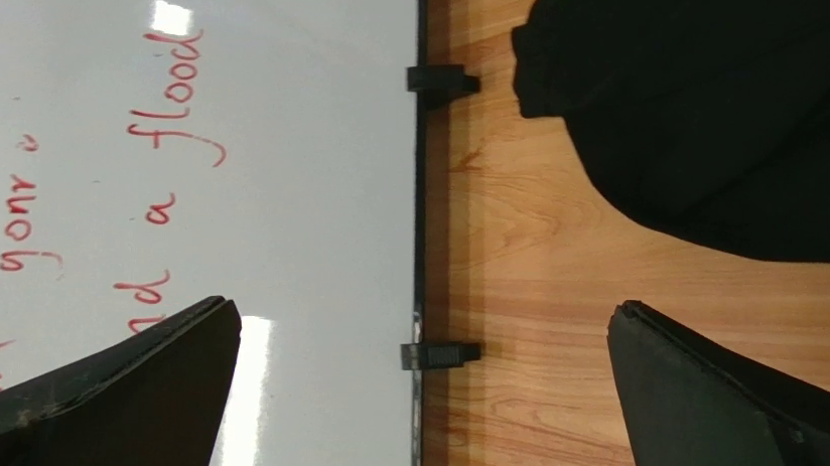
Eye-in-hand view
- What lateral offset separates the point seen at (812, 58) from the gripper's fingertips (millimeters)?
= right: 136
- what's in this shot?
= A whiteboard with red writing and black clips on its edge lies on a wood-grain surface next to a piece of black fabric, with two dark gripper fingers at the bottom.
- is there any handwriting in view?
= Yes, there's some handwriting on the left side.
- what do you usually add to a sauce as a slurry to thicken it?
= Cornstarch mixed with cold water
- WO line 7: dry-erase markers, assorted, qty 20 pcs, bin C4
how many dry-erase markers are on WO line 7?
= Line 7 lists 20 pcs.
